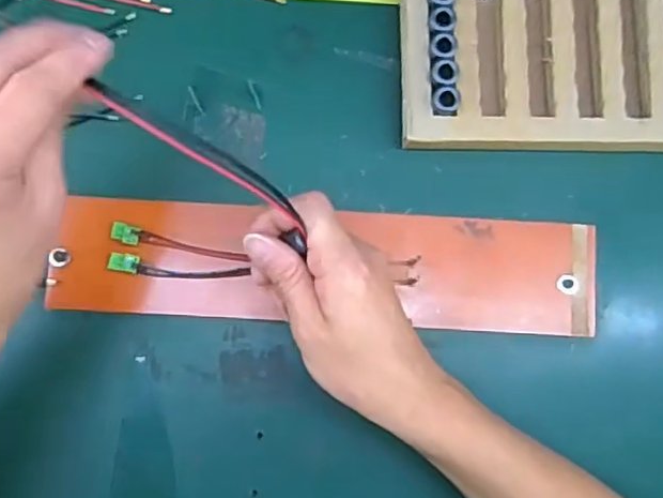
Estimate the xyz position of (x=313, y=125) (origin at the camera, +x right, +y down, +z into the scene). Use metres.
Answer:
(-0.012, -0.082, 0.455)

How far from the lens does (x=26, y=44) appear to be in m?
0.29

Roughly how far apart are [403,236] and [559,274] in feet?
0.34

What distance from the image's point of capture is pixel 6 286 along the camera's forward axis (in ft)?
1.01

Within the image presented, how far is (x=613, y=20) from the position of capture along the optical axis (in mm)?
440

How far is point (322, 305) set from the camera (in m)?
0.36

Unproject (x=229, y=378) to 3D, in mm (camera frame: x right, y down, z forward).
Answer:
(-65, 82, 431)

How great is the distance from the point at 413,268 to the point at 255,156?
5.02 inches

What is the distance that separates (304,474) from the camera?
0.43 meters

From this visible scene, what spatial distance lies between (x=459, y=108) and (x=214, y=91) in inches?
6.35

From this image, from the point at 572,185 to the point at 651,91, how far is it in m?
0.08

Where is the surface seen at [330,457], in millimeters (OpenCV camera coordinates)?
(0, 130, 423)

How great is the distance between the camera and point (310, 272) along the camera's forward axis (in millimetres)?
366

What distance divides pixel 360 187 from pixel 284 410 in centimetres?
15.1

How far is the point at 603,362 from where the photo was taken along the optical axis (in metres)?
0.45

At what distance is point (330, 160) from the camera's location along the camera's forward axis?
1.486 ft

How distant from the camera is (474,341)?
0.44 metres

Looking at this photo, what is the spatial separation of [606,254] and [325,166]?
192 mm
